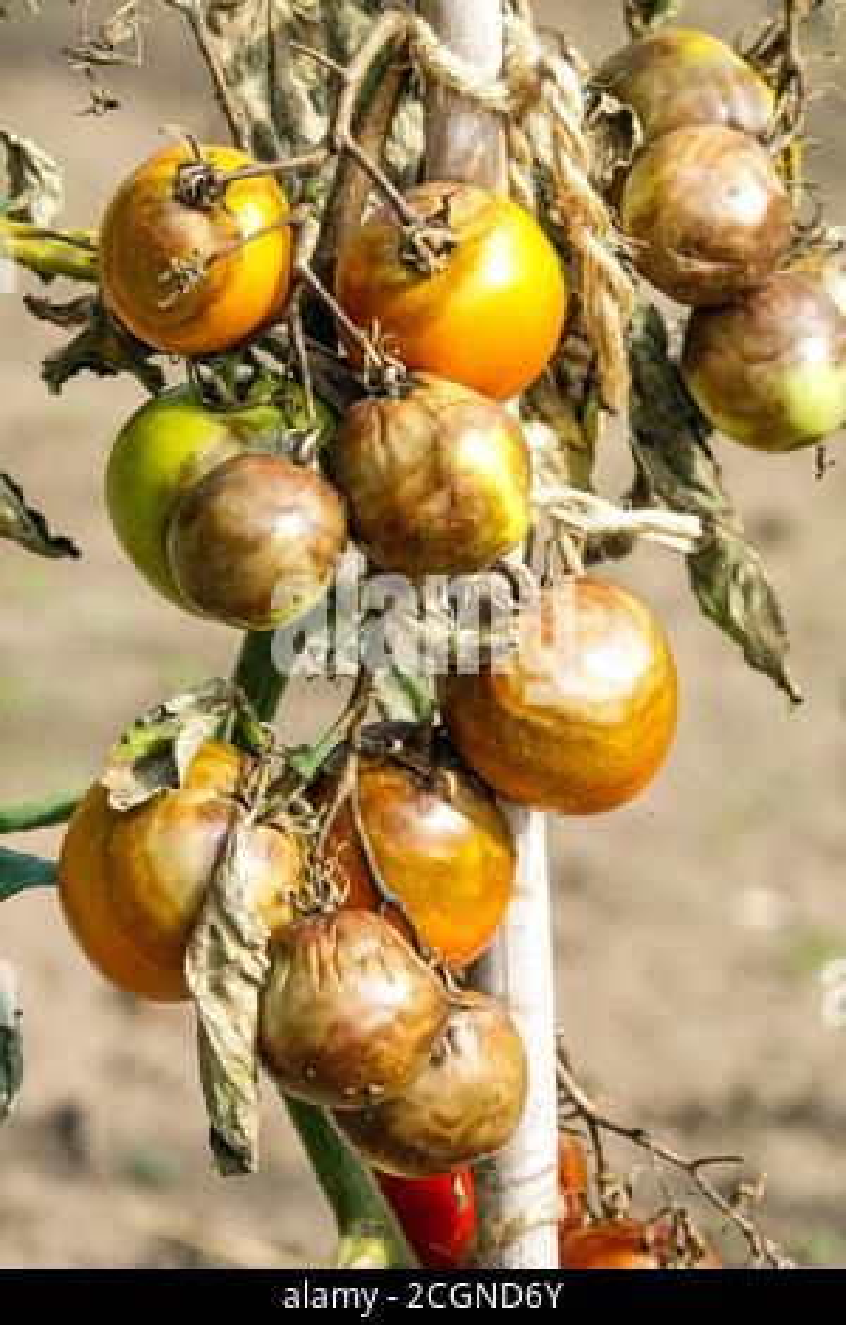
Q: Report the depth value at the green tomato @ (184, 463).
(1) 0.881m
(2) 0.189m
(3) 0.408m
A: (1)
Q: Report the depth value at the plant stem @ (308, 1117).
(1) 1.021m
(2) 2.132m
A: (1)
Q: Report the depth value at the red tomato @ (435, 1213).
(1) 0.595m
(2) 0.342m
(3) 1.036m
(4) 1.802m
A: (3)
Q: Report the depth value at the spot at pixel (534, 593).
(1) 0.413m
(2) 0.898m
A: (2)
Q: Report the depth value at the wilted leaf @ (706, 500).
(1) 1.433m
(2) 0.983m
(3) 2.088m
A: (2)
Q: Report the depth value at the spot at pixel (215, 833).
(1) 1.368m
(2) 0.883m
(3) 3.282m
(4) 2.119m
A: (2)
